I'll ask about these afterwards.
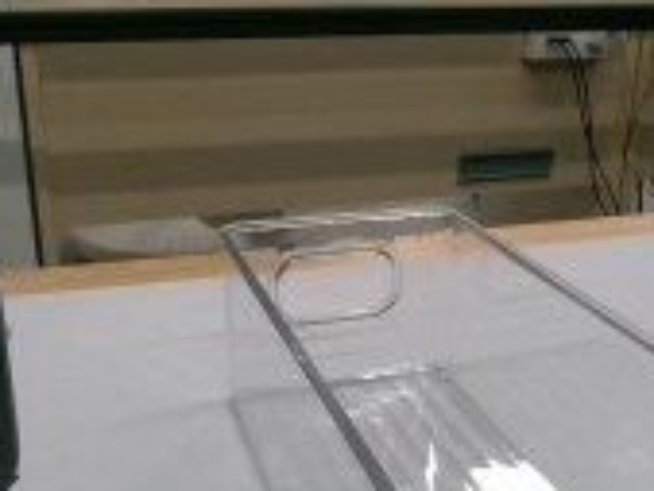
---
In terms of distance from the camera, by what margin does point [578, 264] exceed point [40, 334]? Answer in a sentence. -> From the camera, point [578, 264] is more distant than point [40, 334] by 0.092 meters.
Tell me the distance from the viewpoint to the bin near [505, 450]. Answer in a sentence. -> In camera coordinates, the bin near [505, 450] has a depth of 0.308 meters.
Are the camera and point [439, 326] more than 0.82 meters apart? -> No.
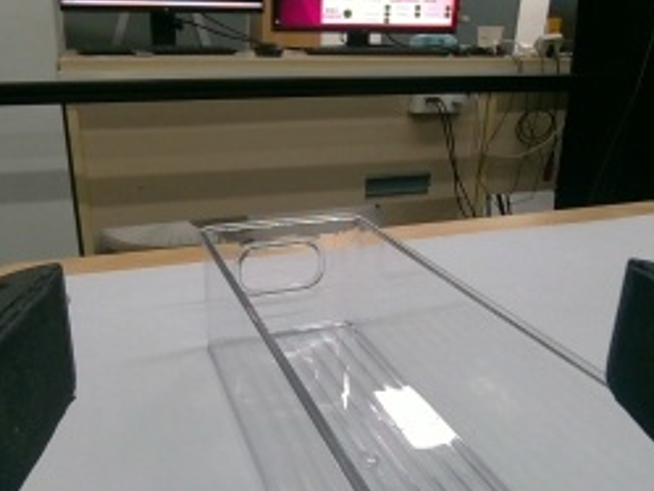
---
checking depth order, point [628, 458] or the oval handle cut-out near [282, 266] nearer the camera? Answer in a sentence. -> Measured from the camera, the closer of point [628, 458] and the oval handle cut-out near [282, 266] is point [628, 458].
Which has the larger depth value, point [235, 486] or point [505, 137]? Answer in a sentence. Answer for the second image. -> Of point [235, 486] and point [505, 137], the more distant from the viewpoint is point [505, 137].
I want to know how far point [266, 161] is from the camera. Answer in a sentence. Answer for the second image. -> The distance between the lens and point [266, 161] is 1.541 meters.
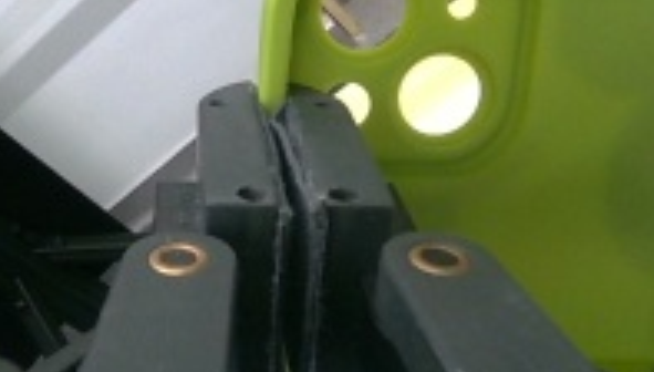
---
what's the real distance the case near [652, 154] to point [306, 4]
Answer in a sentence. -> A straight line from the case near [652, 154] to point [306, 4] would be 0.051 meters long.
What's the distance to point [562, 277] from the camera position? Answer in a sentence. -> Measured from the camera, point [562, 277] is 0.111 meters away.
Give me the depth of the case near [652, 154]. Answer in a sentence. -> Relative to the camera, the case near [652, 154] sits at a depth of 0.106 meters.
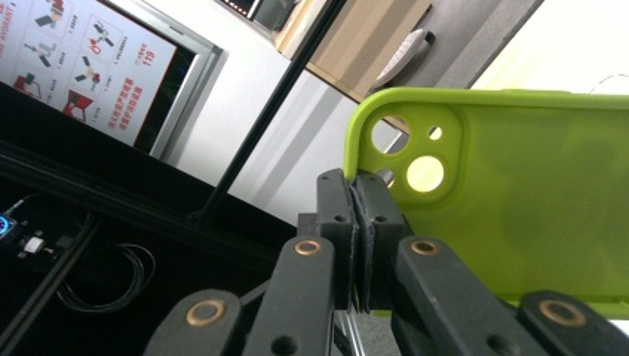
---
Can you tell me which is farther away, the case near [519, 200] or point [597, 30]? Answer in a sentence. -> Between the case near [519, 200] and point [597, 30], the object deeper in the scene is point [597, 30].
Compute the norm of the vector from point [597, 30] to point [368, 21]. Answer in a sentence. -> The straight-line distance between point [597, 30] and point [368, 21] is 1.066 meters.
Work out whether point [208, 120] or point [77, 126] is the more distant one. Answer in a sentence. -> Given point [208, 120] and point [77, 126], the farther one from the lens is point [208, 120].
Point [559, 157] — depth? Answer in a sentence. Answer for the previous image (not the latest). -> The depth at point [559, 157] is 0.104 meters.
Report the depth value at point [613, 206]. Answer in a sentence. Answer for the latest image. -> Point [613, 206] is at a depth of 0.097 meters.
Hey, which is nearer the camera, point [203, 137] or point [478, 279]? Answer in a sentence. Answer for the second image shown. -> Looking at point [203, 137] and point [478, 279], what sits nearer the lens is point [478, 279].
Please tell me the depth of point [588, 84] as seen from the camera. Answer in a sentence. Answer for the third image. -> Looking through the camera, point [588, 84] is about 0.101 meters away.
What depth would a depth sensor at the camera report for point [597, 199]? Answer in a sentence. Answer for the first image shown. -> Point [597, 199] lies at roughly 1.763 meters from the camera.
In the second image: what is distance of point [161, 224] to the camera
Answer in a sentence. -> As far as I can tell, point [161, 224] is 1.504 meters from the camera.
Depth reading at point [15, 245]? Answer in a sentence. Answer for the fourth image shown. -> The distance between the lens and point [15, 245] is 0.894 meters.
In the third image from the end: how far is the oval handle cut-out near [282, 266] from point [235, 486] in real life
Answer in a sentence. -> Taking depth into account, point [235, 486] and the oval handle cut-out near [282, 266] are 0.143 meters apart.
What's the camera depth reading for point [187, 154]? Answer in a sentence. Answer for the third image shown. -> The depth at point [187, 154] is 1.620 meters.
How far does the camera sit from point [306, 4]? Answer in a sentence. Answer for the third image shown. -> Measured from the camera, point [306, 4] is 0.097 meters away.
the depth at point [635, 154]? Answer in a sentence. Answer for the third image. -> The camera's distance to point [635, 154] comes out to 0.106 meters.
